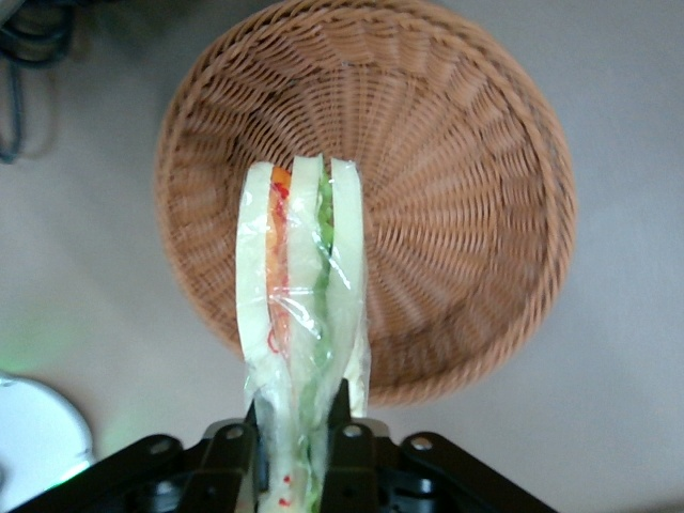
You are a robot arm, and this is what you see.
Q: Report the depth value at the empty basket at x=460, y=181. I need it in cm. Digits only.
A: 29.5
Q: In terms of distance to the camera, which is greater: pixel x=424, y=74 or the sandwich at x=302, y=289?
A: pixel x=424, y=74
Q: Need depth of pixel x=114, y=153 from the camera. I need it in cm. Digits only.
A: 36.3
Q: Give me the range from the camera to pixel x=426, y=354. I need it in cm. Digits only.
A: 33.6
